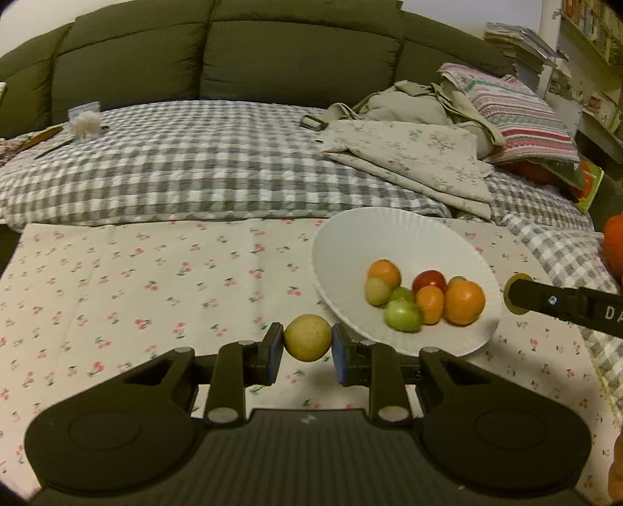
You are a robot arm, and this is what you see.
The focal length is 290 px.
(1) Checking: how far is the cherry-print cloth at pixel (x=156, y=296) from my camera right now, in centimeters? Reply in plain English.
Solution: Seen from the camera, the cherry-print cloth at pixel (x=156, y=296) lies at a depth of 27 cm.
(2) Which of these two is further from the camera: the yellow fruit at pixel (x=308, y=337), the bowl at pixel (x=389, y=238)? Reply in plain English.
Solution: Comparing the yellow fruit at pixel (x=308, y=337) with the bowl at pixel (x=389, y=238), the object at greater depth is the bowl.
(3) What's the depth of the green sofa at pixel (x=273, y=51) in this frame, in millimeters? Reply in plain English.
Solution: In this image, the depth of the green sofa at pixel (x=273, y=51) is roughly 668 mm.
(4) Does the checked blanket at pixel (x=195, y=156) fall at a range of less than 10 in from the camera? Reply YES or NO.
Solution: NO
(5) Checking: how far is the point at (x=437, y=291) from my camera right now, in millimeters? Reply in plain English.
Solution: The point at (x=437, y=291) is at a depth of 253 mm.
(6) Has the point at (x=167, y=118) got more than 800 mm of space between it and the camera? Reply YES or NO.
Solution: NO
